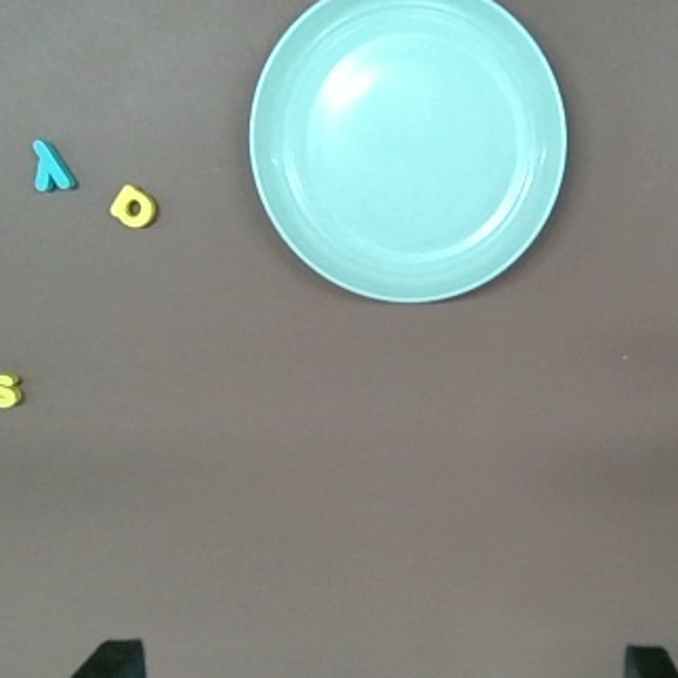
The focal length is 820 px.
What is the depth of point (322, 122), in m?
0.525
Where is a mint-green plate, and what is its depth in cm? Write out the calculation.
Location: (406, 118)
Opposite edges: (250, 138), (565, 138)
Size in pixels = 565 - 250 = 315 px
Actual size ≈ 19.8 cm
Distance from the camera = focal length × actual size / size in pixels = 820 × 19.8 / 315 = 51.5 cm
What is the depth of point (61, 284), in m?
0.565
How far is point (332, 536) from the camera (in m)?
0.610
